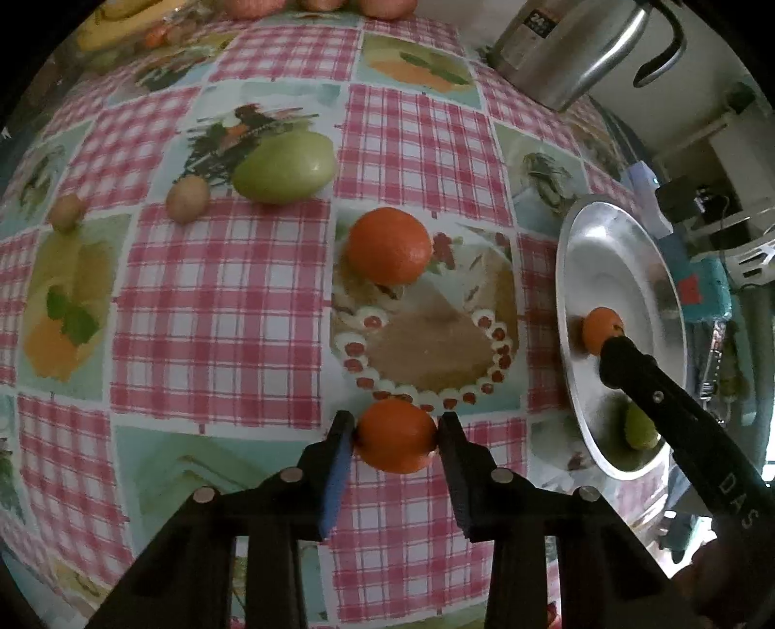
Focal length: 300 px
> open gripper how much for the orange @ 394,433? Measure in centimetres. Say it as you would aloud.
Three centimetres.
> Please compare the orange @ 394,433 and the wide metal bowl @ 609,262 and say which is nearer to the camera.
The orange.
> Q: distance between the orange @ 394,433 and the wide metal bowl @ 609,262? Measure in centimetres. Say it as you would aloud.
Twenty-four centimetres.
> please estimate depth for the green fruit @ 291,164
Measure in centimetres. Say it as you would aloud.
Eleven centimetres.
